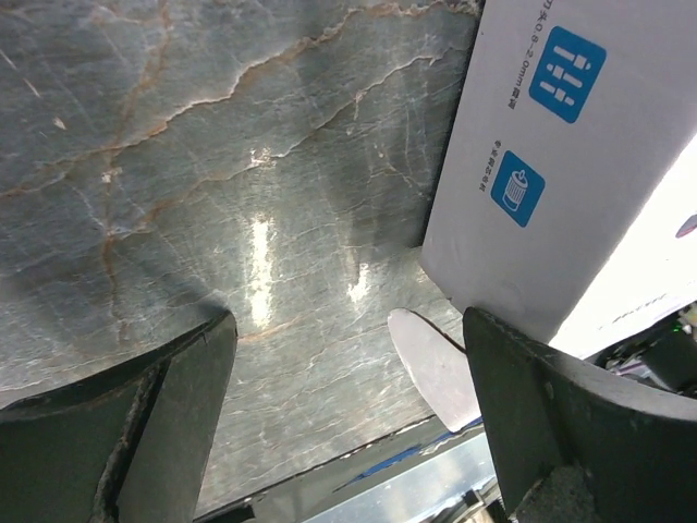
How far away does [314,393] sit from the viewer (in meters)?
0.223

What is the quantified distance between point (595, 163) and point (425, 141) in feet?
0.179

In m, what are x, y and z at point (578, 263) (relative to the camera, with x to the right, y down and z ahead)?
(0.054, 0.000, 0.102)

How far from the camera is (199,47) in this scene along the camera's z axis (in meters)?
0.086

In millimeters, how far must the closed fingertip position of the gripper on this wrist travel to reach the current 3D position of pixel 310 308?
24

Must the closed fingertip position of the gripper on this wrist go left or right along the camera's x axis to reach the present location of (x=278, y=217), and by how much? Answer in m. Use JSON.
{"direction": "left", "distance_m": 0.021}

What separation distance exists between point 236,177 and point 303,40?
3.7cm

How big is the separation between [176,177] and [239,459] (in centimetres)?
18.8

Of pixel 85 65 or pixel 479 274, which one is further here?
pixel 479 274

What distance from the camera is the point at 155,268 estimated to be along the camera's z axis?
0.120 metres

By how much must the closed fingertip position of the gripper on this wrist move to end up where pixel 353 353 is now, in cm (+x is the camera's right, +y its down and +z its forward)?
(0.1, 2.6, 6.1)

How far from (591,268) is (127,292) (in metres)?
0.123

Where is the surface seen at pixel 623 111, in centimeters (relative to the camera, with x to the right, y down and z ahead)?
(5.2, -2.9, 8.2)

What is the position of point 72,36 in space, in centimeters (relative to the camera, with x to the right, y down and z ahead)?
(-5.0, -4.1, 7.5)

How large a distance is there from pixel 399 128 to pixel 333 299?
0.073 metres

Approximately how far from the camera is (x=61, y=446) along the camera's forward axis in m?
0.061

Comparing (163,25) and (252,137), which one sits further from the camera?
(252,137)

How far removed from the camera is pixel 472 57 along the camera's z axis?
0.114 metres

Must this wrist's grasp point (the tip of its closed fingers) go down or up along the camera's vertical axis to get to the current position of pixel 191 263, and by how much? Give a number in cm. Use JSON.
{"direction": "up", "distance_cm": 1.9}

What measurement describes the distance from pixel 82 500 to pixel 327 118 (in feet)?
0.311

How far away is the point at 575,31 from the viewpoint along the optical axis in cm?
8.5

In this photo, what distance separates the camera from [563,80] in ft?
0.298

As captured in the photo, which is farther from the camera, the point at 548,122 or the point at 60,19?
the point at 548,122

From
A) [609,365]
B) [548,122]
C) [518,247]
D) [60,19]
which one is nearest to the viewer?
[60,19]

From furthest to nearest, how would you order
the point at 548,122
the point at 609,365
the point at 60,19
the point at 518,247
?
the point at 609,365
the point at 518,247
the point at 548,122
the point at 60,19

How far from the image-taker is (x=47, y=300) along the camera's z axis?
11.1 centimetres

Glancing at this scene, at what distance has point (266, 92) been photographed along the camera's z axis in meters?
0.099
